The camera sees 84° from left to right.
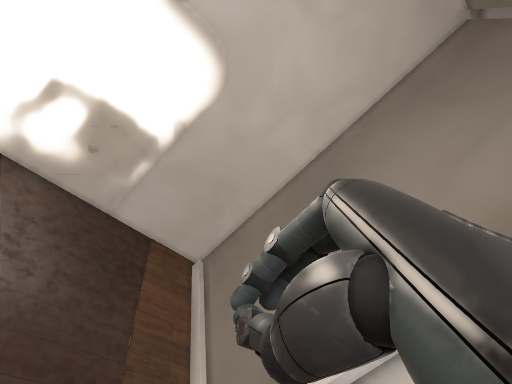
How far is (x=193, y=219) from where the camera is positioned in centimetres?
190.6

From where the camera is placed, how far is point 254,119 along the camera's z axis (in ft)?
5.37

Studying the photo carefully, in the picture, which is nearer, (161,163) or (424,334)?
(424,334)

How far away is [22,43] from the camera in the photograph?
127.1 centimetres

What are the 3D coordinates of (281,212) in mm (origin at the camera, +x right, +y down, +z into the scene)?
(158, 127, 1746)

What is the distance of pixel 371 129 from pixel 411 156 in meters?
0.37

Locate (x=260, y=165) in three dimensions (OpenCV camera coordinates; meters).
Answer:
(0.029, -0.169, 1.793)

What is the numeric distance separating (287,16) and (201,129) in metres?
0.73

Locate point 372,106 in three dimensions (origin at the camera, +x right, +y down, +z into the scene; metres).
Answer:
(0.711, -0.522, 1.722)

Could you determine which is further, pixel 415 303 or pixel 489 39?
pixel 489 39

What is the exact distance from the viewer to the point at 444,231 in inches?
2.93

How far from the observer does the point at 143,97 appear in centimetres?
147.3

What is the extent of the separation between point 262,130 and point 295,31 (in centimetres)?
53.9

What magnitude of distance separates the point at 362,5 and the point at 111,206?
1.81 meters

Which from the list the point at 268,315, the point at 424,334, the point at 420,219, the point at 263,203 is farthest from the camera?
the point at 263,203

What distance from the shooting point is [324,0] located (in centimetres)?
140.1

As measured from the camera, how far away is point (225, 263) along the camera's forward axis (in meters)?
1.85

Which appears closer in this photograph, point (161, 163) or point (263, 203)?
point (161, 163)

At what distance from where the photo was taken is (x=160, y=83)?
1454 millimetres

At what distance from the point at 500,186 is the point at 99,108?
176.5 centimetres

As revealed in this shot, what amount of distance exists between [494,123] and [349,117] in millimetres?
754

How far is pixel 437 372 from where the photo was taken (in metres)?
0.06

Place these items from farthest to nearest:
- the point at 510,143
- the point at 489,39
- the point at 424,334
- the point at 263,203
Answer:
the point at 263,203 → the point at 489,39 → the point at 510,143 → the point at 424,334
